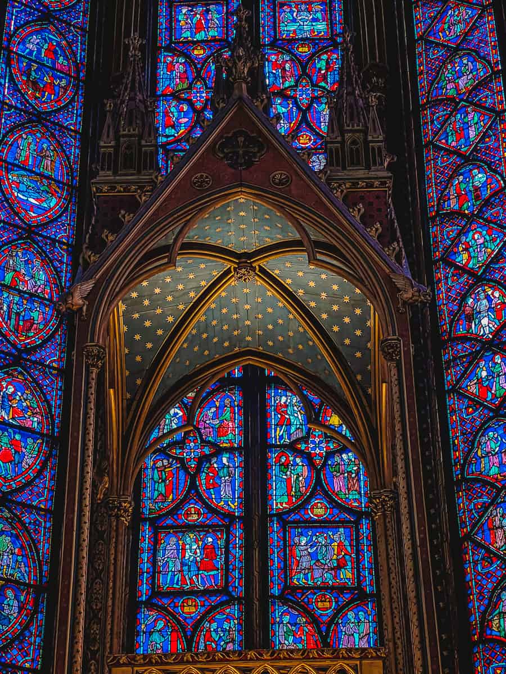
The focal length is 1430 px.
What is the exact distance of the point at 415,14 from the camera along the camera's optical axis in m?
18.3

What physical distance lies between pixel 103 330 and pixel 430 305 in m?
4.21

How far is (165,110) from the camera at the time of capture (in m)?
18.0

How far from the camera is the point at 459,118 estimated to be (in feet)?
56.5

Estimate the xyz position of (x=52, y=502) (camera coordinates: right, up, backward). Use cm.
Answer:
(-208, -172, -1480)

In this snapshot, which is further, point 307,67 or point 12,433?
point 307,67

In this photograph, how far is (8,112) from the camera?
1694 cm

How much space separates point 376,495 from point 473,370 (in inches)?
73.0

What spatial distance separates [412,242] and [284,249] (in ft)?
7.78

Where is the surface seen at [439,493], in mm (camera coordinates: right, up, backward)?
(1934, -1620, -14773)

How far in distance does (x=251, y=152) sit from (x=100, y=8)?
17.3 feet

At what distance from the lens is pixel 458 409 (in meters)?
15.3

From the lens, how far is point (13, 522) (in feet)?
47.4

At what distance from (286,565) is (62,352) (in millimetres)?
3373

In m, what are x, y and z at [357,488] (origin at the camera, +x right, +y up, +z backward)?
(1.16, -1.68, -15.85)

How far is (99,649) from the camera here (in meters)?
13.5

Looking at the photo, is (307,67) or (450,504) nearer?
(450,504)

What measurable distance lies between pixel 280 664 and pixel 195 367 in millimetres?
4087

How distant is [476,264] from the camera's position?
16.1 m

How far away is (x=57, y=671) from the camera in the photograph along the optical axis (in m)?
11.8
